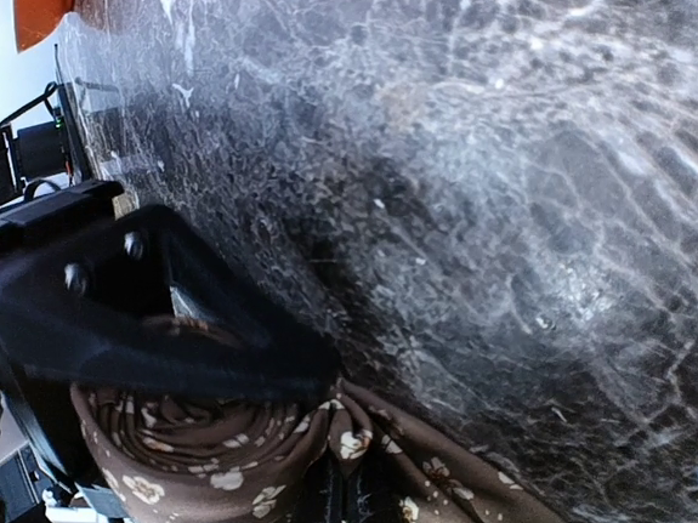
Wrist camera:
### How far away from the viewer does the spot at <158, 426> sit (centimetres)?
9.2

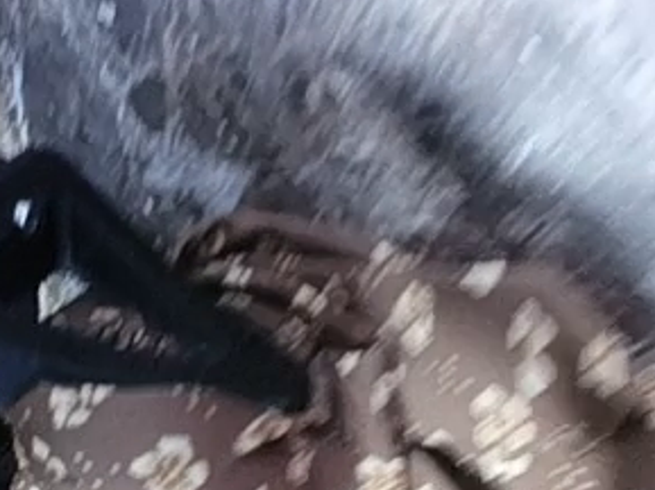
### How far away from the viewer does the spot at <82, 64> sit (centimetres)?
20.3

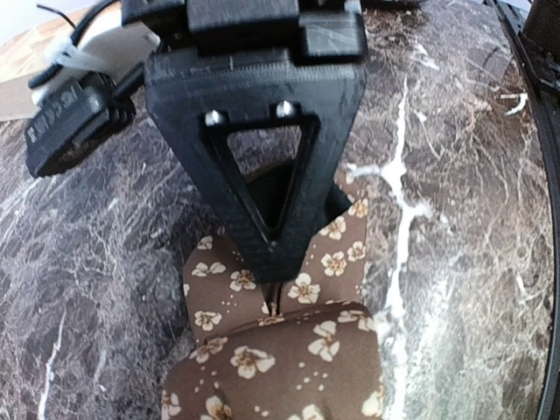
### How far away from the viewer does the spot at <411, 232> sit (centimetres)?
13.8

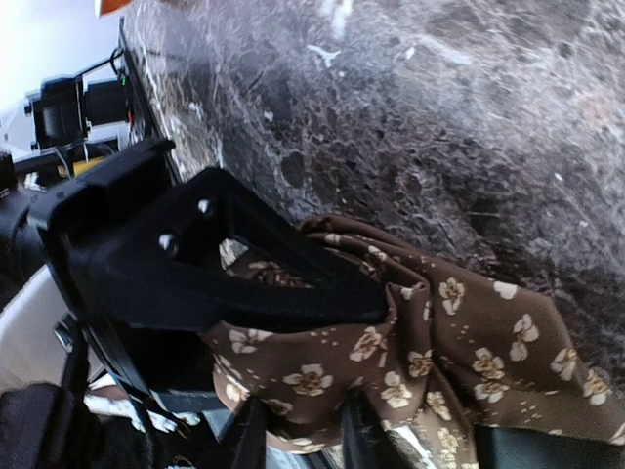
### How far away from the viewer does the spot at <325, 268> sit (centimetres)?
9.3

